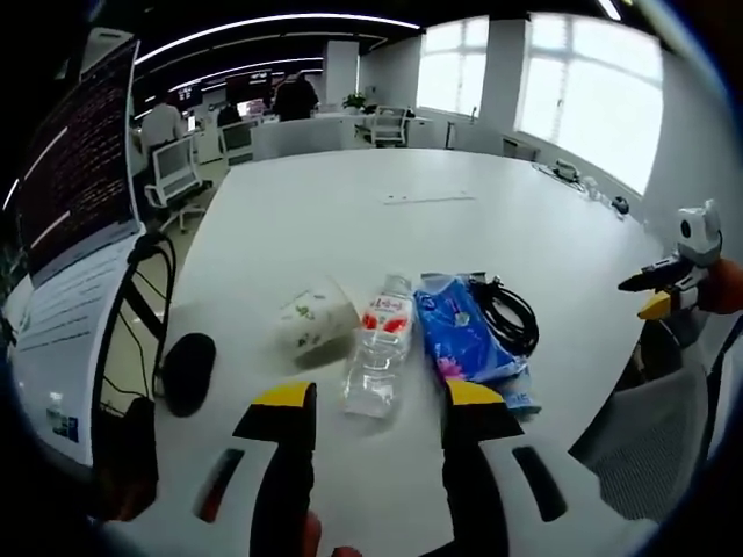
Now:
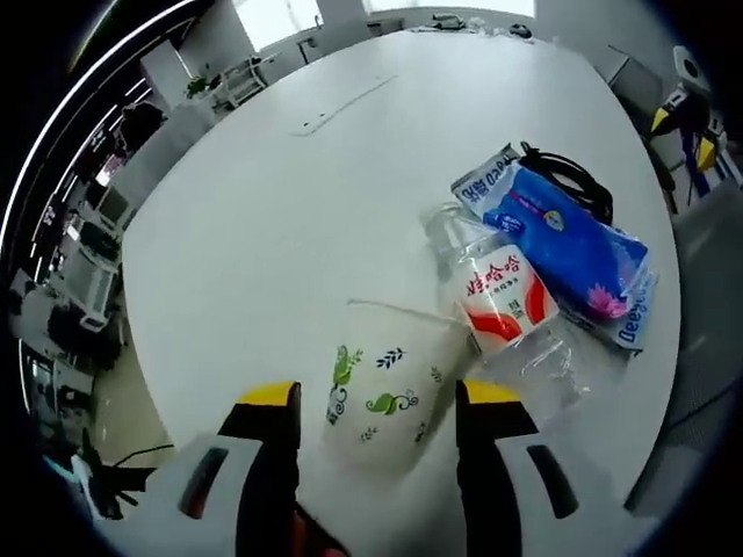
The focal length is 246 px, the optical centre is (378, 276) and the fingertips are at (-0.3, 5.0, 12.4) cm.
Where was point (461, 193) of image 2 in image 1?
[424, 280]
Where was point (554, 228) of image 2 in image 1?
[457, 322]
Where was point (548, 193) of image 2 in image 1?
[467, 302]
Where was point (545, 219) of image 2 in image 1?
[455, 315]
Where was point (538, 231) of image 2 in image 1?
[441, 315]
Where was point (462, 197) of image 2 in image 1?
[424, 282]
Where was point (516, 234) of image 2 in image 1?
[426, 308]
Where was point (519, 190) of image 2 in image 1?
[451, 292]
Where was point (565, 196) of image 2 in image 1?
[482, 312]
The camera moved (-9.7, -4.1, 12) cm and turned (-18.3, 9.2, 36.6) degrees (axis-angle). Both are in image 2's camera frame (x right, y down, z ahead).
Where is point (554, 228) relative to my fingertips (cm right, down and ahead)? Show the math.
Same point in image 1: (457, 322)
Lens distortion: too large to triangulate
Depth ≈ 14.6 cm
Right of the camera ≈ 13.1 cm
Down from the camera ≈ -3.6 cm
Offset = (right, down, depth) − fingertips = (13.1, -3.6, 14.6) − (-0.3, 5.0, 12.4) = (13.4, -8.6, 2.2) cm
Between the fingers? no
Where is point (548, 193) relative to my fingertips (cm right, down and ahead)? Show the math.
Same point in image 1: (467, 302)
Lens distortion: too large to triangulate
Depth ≈ 14.6 cm
Right of the camera ≈ 12.9 cm
Down from the camera ≈ -6.3 cm
Offset = (right, down, depth) − fingertips = (12.9, -6.3, 14.6) − (-0.3, 5.0, 12.4) = (13.2, -11.3, 2.2) cm
Between the fingers? no
